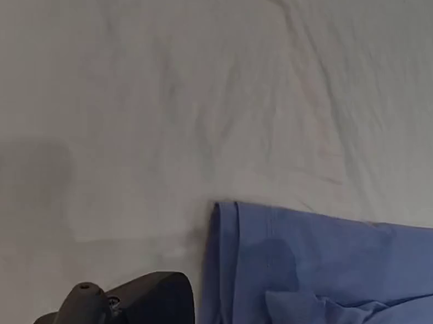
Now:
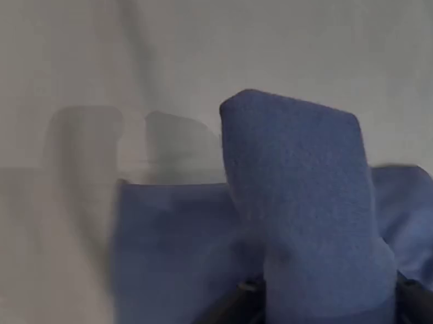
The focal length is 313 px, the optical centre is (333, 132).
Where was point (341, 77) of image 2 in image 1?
out of view
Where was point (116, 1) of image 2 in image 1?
[298, 31]
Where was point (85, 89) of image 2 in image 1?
[285, 95]
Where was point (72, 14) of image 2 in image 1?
[266, 27]
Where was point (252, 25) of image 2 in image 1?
[383, 80]
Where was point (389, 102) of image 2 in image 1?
out of view
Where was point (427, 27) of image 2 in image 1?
out of view
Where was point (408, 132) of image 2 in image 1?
out of view
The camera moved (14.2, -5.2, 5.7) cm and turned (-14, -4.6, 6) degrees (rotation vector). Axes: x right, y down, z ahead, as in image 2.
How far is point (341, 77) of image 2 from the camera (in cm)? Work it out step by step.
In image 1: out of view, so can't triangulate
Depth ≈ 30.3 cm
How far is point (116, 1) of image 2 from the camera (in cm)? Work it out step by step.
In image 1: (298, 31)
Lens distortion: too large to triangulate
Depth ≈ 18.8 cm
